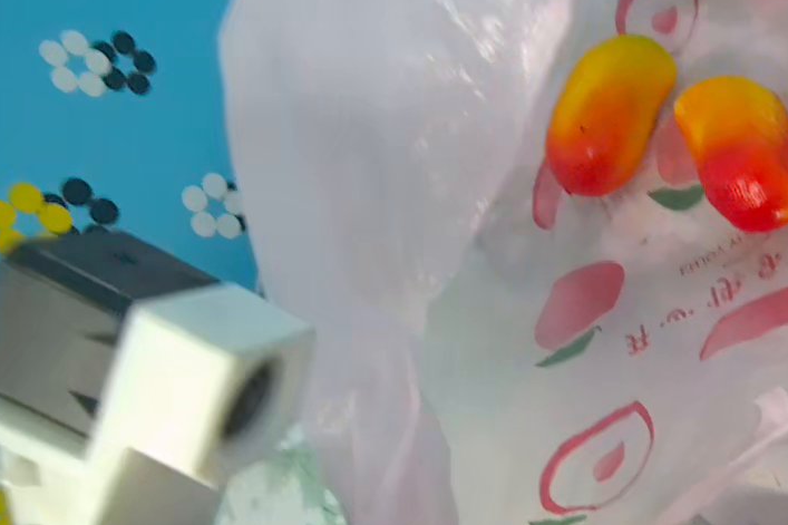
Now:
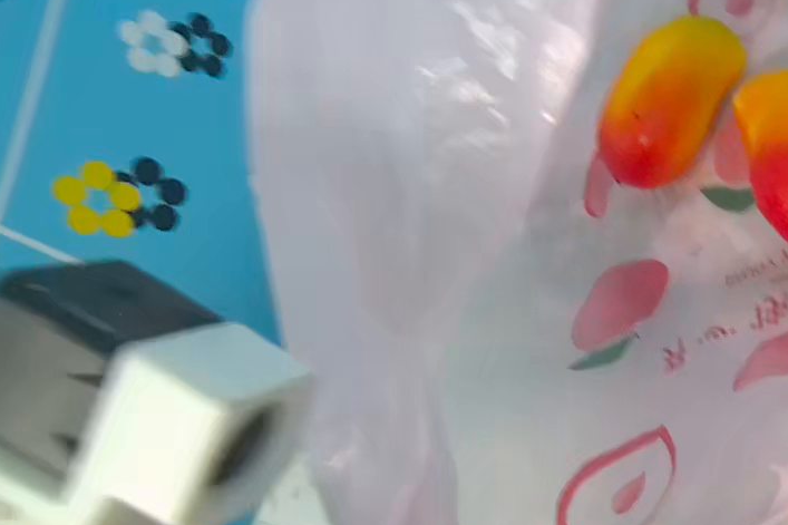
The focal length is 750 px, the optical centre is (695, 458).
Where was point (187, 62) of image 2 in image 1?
[112, 81]
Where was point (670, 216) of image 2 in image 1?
[619, 221]
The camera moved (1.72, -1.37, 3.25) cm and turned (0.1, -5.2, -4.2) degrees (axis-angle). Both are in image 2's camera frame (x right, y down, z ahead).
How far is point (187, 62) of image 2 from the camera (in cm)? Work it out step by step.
In image 1: (112, 81)
Lens distortion: small, but non-square pixels can throw off triangulation
Estimated depth: about 51.6 cm
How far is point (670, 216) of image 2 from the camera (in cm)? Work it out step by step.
In image 1: (619, 221)
Lens distortion: small, but non-square pixels can throw off triangulation
Estimated depth: about 38.2 cm
